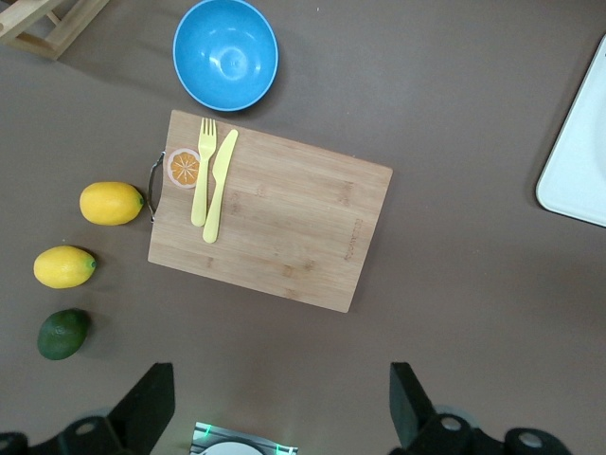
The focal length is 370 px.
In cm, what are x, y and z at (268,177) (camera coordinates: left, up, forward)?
(5.5, 7.9, 54.1)

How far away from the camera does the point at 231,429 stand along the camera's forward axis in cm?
65.4

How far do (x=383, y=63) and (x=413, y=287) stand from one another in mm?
339

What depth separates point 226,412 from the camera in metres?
0.65

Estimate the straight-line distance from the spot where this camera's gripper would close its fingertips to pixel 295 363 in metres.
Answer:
0.48

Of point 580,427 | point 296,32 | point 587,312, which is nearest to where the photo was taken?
point 296,32

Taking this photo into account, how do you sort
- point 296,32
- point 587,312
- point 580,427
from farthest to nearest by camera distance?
point 580,427 → point 587,312 → point 296,32

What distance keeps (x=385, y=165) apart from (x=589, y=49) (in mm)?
314

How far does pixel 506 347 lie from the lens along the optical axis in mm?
607

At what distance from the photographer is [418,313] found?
59.7 centimetres

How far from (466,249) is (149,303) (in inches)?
20.38

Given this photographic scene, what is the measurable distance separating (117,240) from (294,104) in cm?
34.6

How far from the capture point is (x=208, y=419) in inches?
25.59

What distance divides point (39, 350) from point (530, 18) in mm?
866

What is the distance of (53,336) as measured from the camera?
1.816 feet

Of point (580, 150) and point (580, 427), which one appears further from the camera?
point (580, 427)

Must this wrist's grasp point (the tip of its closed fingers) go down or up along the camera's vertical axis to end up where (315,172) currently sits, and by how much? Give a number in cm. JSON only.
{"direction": "up", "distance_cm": 14.9}

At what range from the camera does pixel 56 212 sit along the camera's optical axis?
57.0 centimetres

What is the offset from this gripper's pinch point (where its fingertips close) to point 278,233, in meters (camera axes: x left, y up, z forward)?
(0.031, 0.059, 0.397)

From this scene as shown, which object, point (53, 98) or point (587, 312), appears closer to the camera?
point (53, 98)

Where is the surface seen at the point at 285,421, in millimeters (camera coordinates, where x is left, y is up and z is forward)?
(37, -337, 648)

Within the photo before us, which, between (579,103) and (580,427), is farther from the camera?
(580,427)

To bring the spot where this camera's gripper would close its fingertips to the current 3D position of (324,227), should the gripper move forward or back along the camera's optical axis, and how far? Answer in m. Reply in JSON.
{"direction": "forward", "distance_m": 0.392}

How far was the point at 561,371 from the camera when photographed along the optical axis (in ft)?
2.02

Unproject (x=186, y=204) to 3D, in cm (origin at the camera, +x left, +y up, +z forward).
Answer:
(18.1, 4.1, 55.3)

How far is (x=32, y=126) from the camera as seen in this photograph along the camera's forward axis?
54.0 cm

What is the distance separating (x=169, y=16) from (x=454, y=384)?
72.4 cm
